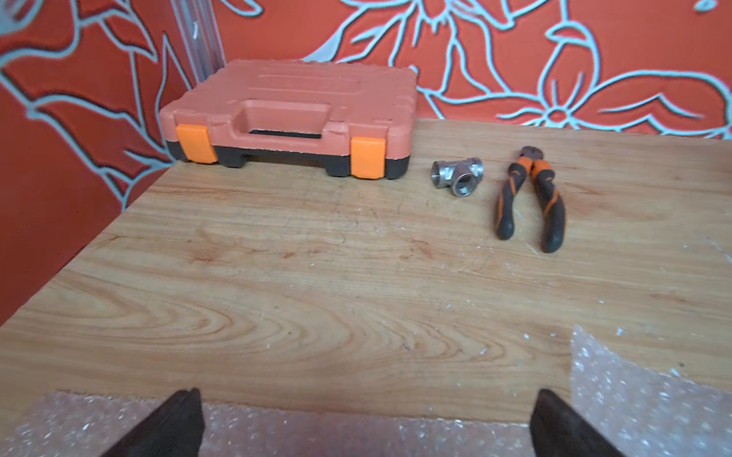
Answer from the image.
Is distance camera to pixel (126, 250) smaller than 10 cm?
No.
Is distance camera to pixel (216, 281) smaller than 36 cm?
Yes.
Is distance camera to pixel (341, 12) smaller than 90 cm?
Yes.
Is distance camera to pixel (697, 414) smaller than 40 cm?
Yes.
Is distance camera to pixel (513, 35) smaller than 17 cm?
No.
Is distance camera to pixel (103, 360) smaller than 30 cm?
Yes.
